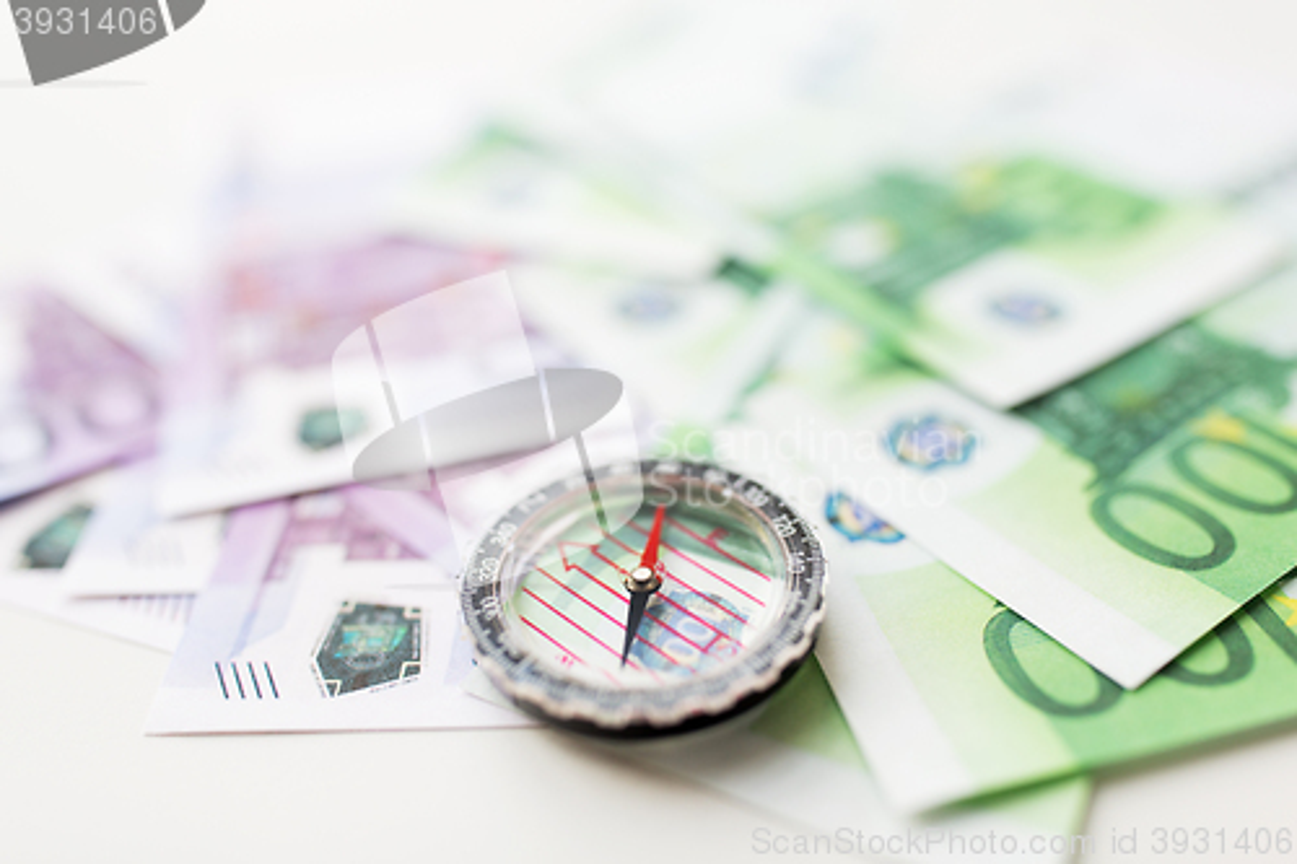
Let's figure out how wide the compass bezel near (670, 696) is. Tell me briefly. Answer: About 4.8 centimetres, judging by the image.
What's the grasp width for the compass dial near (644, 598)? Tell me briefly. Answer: About 5.1 centimetres.
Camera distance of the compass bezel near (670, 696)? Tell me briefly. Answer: 20.1 centimetres from the camera.
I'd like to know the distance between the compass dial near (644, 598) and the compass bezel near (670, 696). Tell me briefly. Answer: 2.2 centimetres or so.
